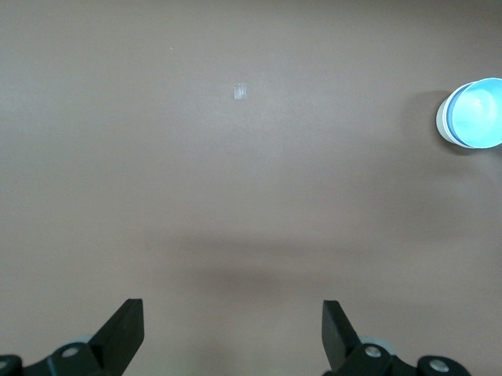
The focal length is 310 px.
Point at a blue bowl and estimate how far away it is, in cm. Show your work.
Location: (474, 109)
Endpoints: (474, 82), (474, 147)
Apparent size = 147 - 82 = 65 px
Real size ≈ 11.4 cm
Distance from the camera = focal length * real size / apparent size = 310 * 11.4 / 65 = 54.4 cm
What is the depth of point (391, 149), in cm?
59.7
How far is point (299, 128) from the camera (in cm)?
60.0
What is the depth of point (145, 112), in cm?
61.0
